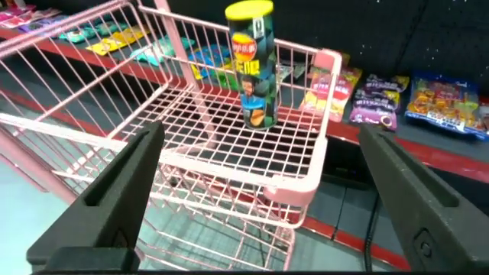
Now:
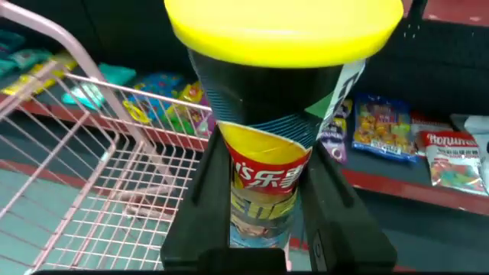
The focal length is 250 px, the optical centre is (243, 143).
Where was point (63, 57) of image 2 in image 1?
[136, 28]
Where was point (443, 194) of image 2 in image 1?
out of view
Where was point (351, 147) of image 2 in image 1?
[403, 117]
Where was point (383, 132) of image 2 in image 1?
[444, 106]
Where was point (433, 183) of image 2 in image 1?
out of view
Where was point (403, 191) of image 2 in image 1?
[463, 169]
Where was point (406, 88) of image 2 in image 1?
[477, 67]
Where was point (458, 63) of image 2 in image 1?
out of view
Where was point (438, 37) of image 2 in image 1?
out of view
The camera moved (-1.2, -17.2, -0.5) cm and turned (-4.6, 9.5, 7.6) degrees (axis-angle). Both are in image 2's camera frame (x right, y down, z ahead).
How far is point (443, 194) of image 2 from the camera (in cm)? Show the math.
Same point in image 1: out of view, so can't triangulate
Depth by eye ≈ 61.6 cm
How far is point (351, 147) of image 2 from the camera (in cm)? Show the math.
Same point in image 1: (403, 117)
Lens distortion: small
Corrected for the turn = (403, 117) rotated by (4.6, -9.5, -7.6) degrees = (346, 83)
Shift in y = 83 - 147 = -64 px
Pixels from centre = 83 - 143 = -60 px
Depth = (focal length × move down - pixels from centre × move ahead) / shift = (250 × (-17.2) - (-60) × (-0.5)) / (-64) = (-4300 - 30) / (-64) = -4330 / (-64) = 67.7 cm
